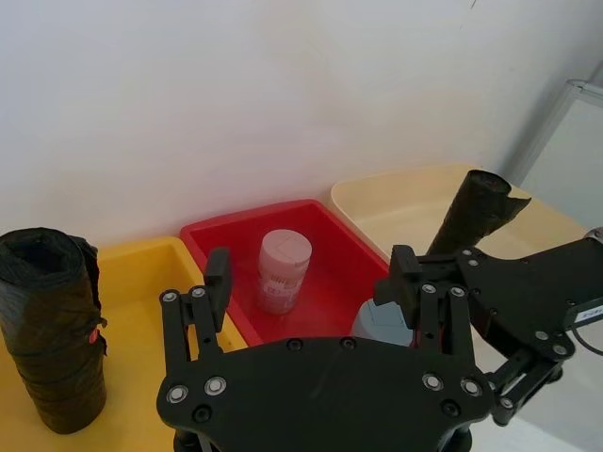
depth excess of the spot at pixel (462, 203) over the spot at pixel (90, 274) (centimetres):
16
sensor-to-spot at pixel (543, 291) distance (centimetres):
20
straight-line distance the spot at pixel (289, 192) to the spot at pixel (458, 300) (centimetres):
33
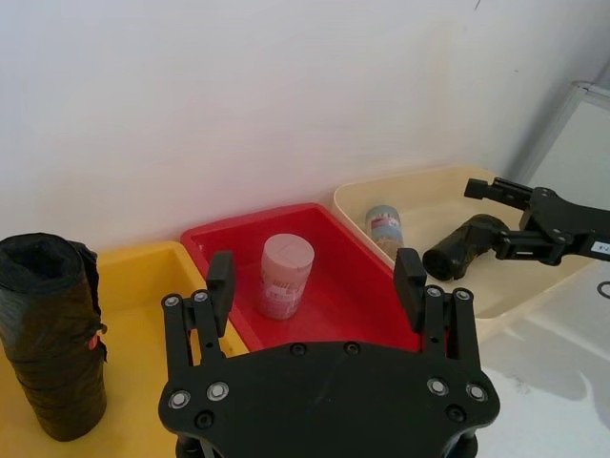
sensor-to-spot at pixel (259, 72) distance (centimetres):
33
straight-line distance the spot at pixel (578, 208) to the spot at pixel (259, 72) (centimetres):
29
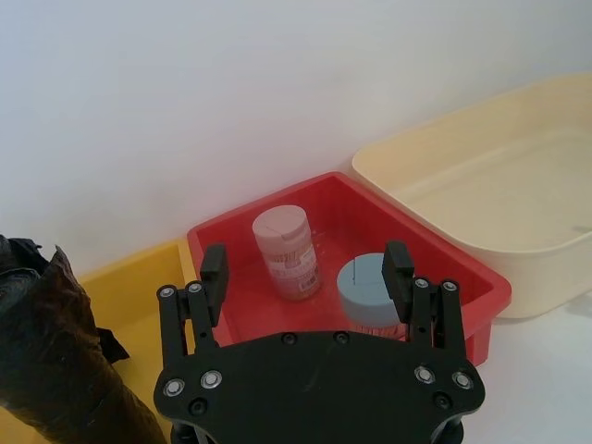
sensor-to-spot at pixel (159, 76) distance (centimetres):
32
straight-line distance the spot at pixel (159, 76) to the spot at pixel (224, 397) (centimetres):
30
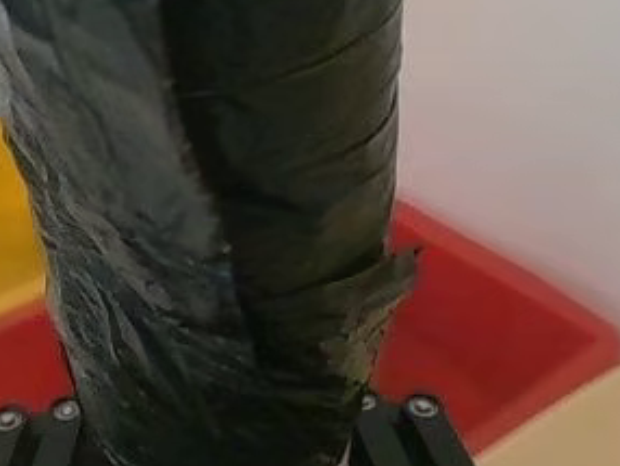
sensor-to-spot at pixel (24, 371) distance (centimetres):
37
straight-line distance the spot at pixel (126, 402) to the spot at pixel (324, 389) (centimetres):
3
